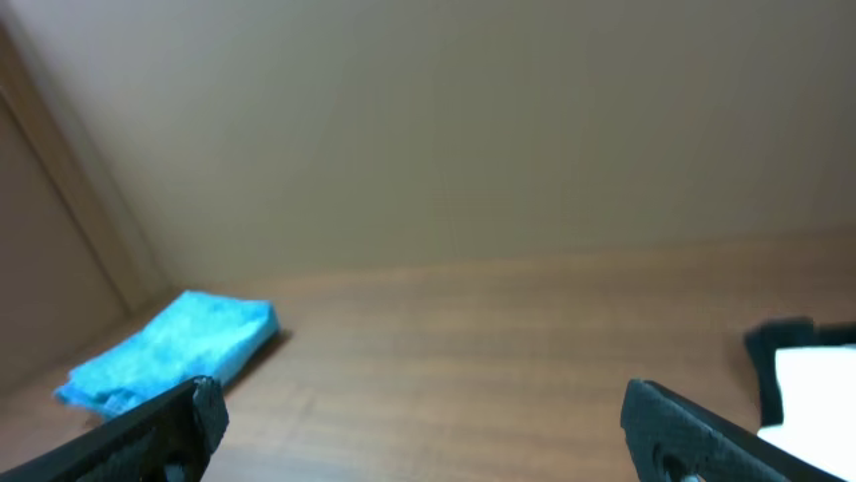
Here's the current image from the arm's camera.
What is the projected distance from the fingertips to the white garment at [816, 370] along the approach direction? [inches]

6.4 inches

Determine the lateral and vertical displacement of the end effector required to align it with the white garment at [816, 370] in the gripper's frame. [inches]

right 10.6 inches, down 5.3 inches

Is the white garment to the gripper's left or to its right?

right

